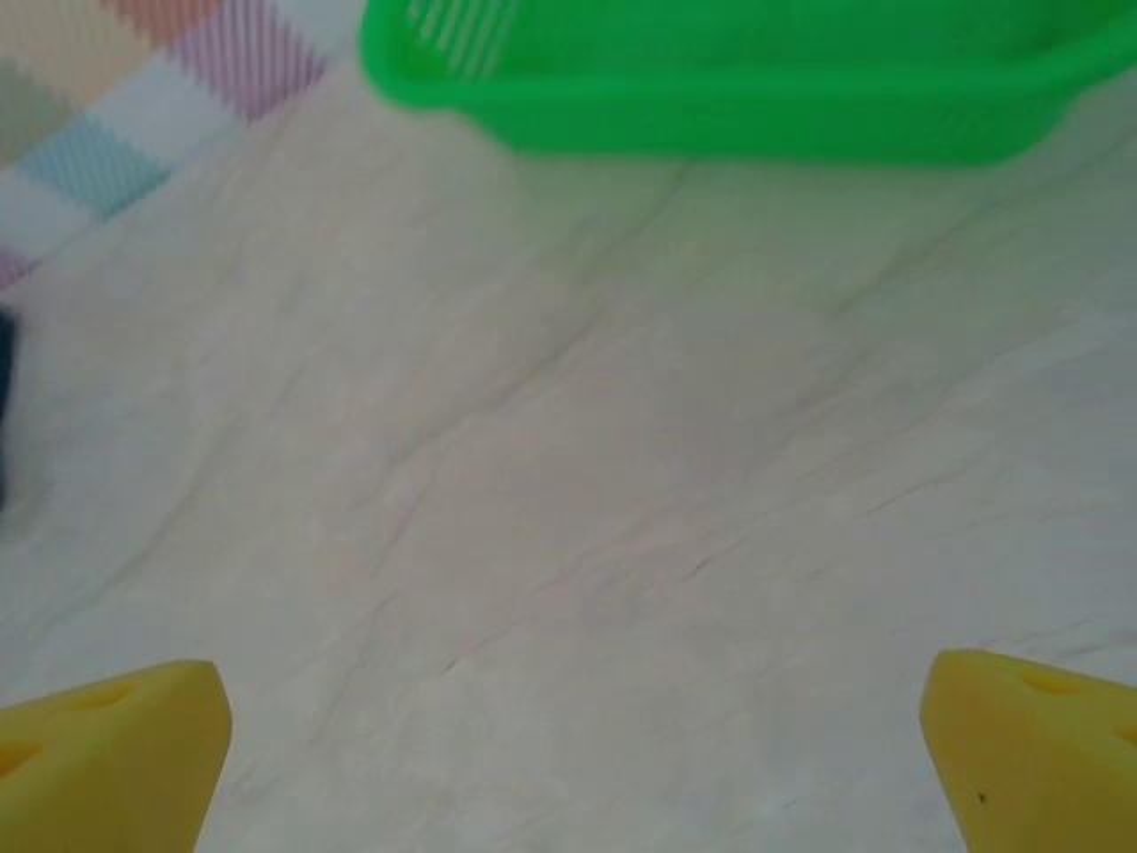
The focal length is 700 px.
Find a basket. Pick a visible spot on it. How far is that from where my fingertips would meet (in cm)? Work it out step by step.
Where the fingertips would meet: pixel (571, 692), depth ≈ 9.3 cm
Basket: pixel (747, 80), depth ≈ 28.3 cm
Ahead = object depth − fingertip depth = 28.3 − 9.3 = 19.0 cm
Right of the fingertips ≈ 7.5 cm
Down from the fingertips ≈ -17.7 cm
Straight-line distance = √(ahead² + right² + down²) = √(19.0² + 7.5² + (-17.7)²) = 27.0 cm
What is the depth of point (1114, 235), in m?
0.287
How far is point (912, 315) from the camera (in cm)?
31.1
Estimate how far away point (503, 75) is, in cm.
44.9
